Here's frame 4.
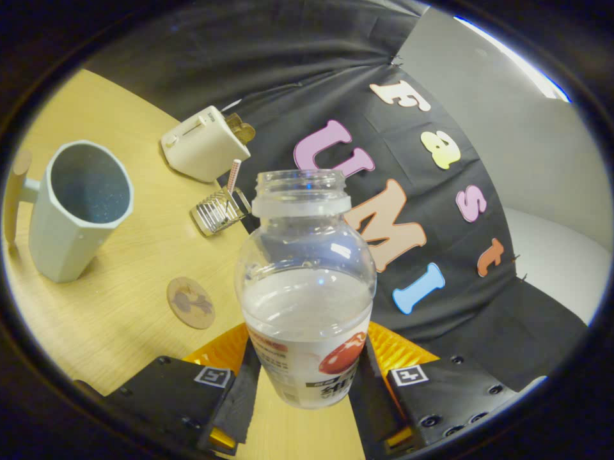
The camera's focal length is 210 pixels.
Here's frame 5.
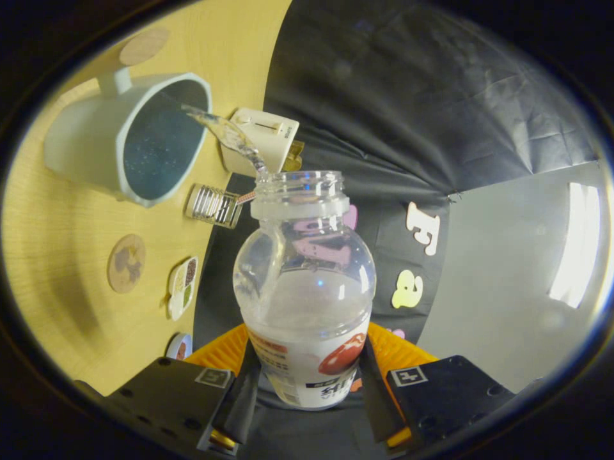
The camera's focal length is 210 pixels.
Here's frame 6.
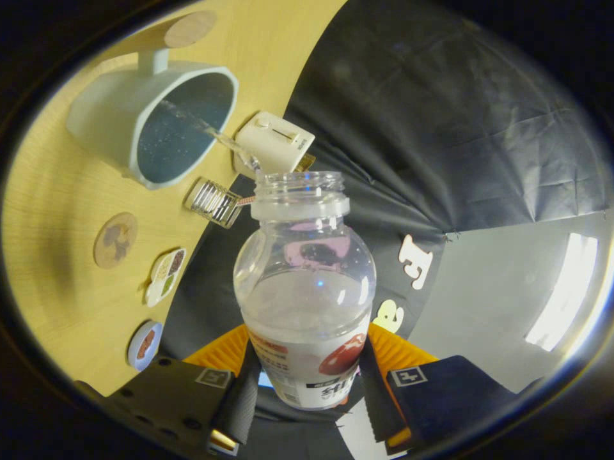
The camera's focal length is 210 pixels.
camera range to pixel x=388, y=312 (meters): 1.12
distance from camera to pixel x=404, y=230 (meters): 1.26
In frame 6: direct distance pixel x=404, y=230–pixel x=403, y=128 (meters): 0.76
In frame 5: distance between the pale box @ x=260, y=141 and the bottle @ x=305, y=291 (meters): 0.43
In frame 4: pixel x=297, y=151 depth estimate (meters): 0.89
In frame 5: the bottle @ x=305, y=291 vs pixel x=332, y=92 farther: pixel x=332, y=92
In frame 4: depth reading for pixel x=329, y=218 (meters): 0.08
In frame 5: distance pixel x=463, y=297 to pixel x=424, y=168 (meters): 1.20
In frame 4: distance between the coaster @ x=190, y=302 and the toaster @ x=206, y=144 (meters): 0.37
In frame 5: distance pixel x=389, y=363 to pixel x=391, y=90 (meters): 0.97
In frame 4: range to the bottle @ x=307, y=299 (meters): 0.08
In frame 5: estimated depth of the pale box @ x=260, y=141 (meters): 0.41
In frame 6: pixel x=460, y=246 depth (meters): 1.41
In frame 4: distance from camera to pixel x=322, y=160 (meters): 0.89
